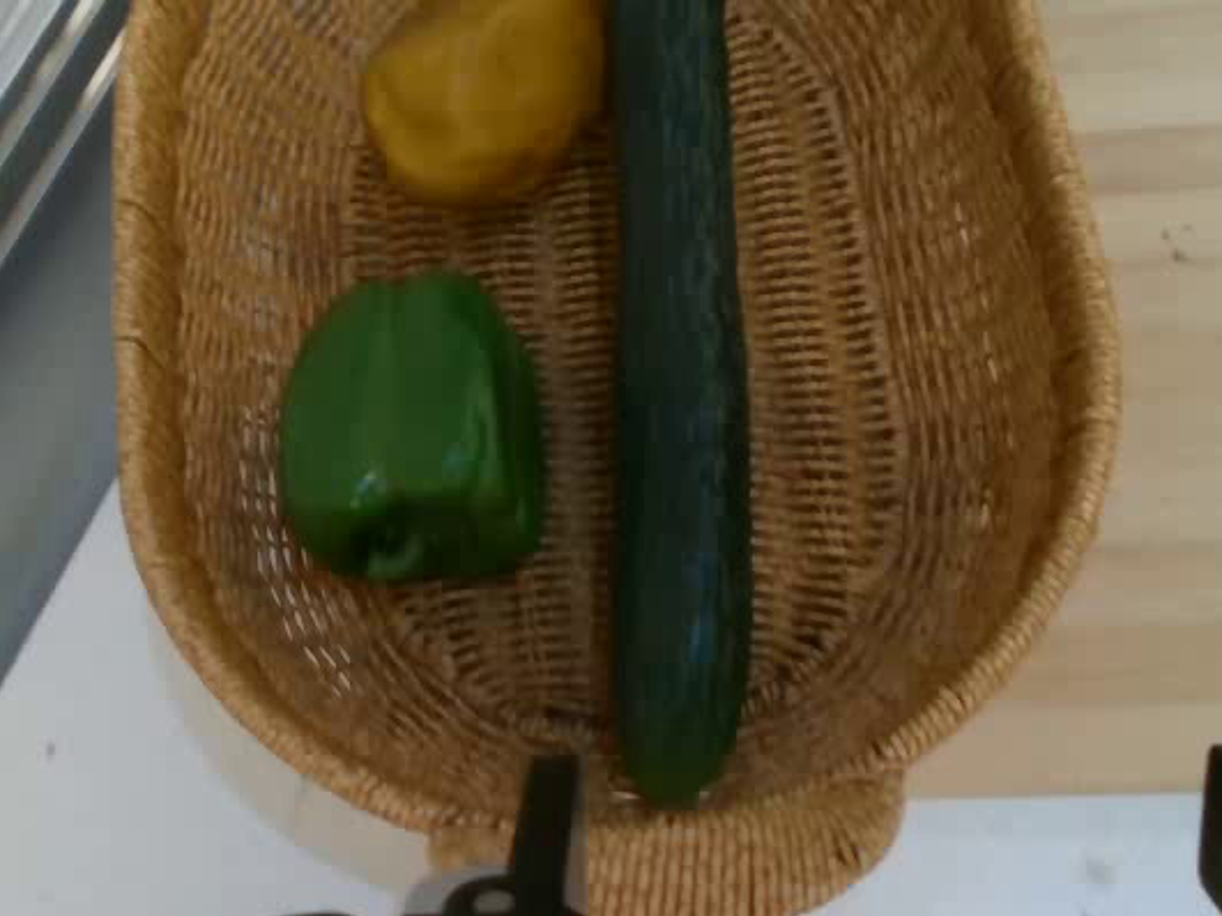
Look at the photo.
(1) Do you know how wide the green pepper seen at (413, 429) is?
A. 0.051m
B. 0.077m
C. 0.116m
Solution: B
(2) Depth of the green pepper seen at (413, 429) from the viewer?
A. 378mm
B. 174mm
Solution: A
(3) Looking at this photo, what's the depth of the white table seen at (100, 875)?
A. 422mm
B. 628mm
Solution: A
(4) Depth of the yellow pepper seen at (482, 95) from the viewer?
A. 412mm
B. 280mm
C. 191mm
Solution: A
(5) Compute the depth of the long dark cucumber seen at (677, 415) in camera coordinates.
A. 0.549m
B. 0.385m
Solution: B
